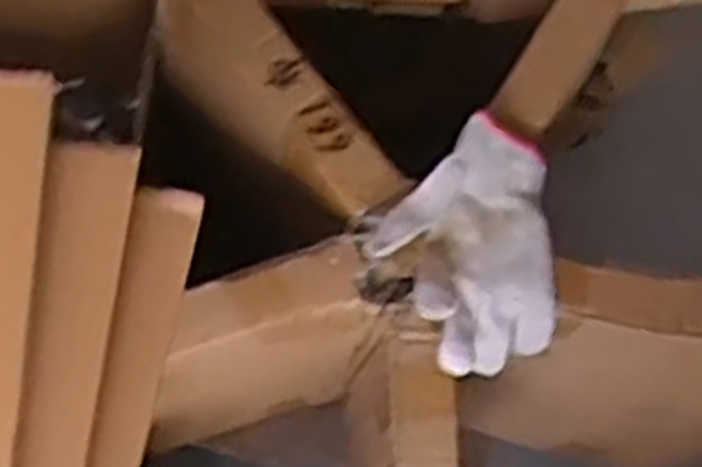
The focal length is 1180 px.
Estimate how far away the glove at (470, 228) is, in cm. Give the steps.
Edges: (481, 109), (483, 376)
Real size: about 21.4 cm
Size in pixels = sqrt((483 - 481)^2 + (376 - 109)^2) = 267 px
Depth = focal length * real size / size in pixels = 1180 * 21.4 / 267 = 94.6 cm
